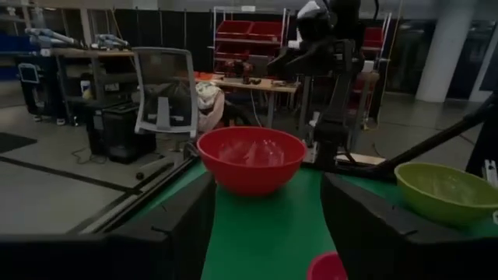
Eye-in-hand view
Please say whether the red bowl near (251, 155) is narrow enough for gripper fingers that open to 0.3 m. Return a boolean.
true

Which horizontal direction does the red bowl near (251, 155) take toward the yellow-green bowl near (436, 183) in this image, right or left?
right

